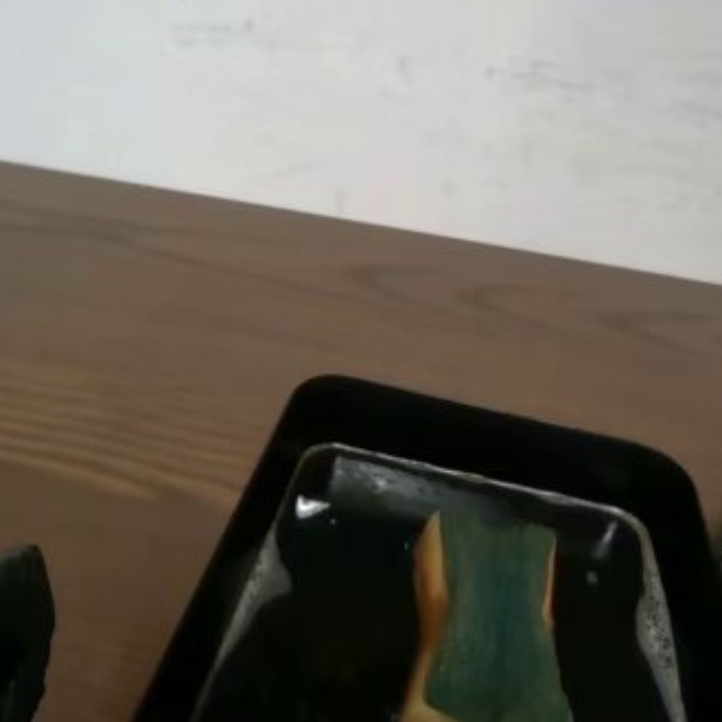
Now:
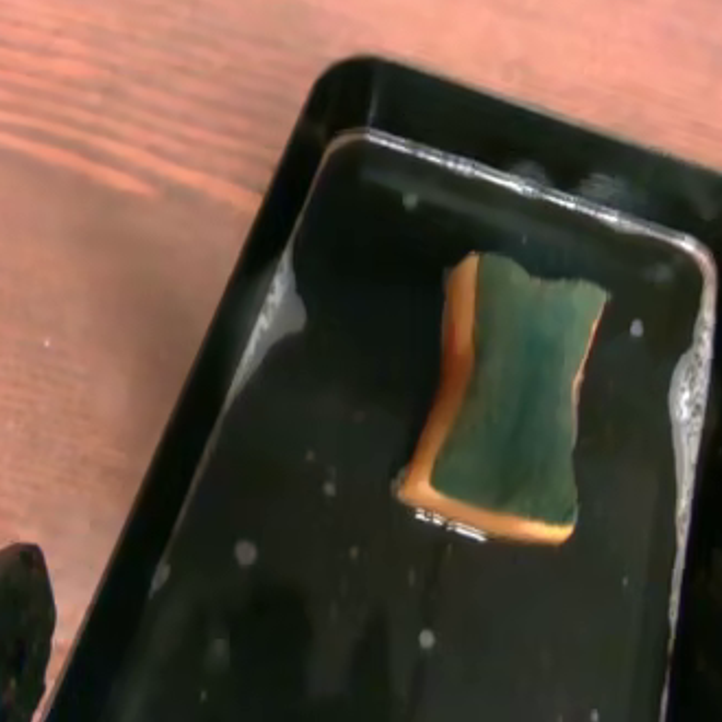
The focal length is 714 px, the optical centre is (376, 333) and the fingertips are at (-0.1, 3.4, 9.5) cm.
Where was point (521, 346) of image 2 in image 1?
[489, 579]
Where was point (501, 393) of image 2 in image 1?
[478, 618]
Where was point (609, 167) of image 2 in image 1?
[535, 450]
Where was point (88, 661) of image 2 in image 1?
out of view
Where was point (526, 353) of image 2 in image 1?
[494, 585]
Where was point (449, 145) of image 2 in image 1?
[402, 452]
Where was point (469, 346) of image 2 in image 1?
[442, 585]
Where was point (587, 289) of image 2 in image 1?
[536, 529]
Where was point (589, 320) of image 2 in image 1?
[545, 554]
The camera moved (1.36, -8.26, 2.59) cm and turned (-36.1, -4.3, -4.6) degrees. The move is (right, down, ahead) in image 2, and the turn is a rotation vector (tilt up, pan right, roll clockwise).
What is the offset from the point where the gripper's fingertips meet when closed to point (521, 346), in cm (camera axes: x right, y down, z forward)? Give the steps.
Same point in image 1: (489, 579)
Lens distortion: small
With the camera's turn undone = (489, 579) rotated by (36.1, 4.3, 4.6) degrees = (543, 125)
Shift in y = 125 - 346 = -221 px
Pixels from centre = 125 - 333 = -208 px
Depth = (focal length * move down - pixels from centre * move ahead) / shift = (714 * (-8.26) - (-208) * 2.59) / (-221) = (-5897.64 - (-538.72)) / (-221) = -5358.92 / (-221) = 24.2 cm
Right of the camera = (x - centre x) * depth / focal length = (521 - 376) * 24.2 / 714 = 4.9 cm
Down from the camera = (y - centre y) * depth / focal length = (346 - 333) * 24.2 / 714 = 0.4 cm
Offset = (right, down, depth) - fingertips = (4.9, 0.4, 24.2) - (-0.1, 3.4, 9.5) = (5.0, -3.0, 14.7) cm
Between the fingers? no
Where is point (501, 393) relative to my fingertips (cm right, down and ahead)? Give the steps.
Same point in image 1: (478, 618)
Lens distortion: small
With the camera's turn undone = (478, 618) rotated by (36.1, 4.3, 4.6) degrees = (525, 161)
Shift in y = 161 - 393 = -232 px
Pixels from centre = 161 - 333 = -172 px
Depth = (focal length * move down - pixels from centre * move ahead) / shift = (714 * (-8.26) - (-172) * 2.59) / (-232) = (-5897.64 - (-445.48)) / (-232) = -5452.16 / (-232) = 23.5 cm
Right of the camera = (x - centre x) * depth / focal length = (501 - 376) * 23.5 / 714 = 4.1 cm
Down from the camera = (y - centre y) * depth / focal length = (393 - 333) * 23.5 / 714 = 2.0 cm
Offset = (right, down, depth) - fingertips = (4.1, 2.0, 23.5) - (-0.1, 3.4, 9.5) = (4.2, -1.4, 14.0) cm
Between the fingers? no
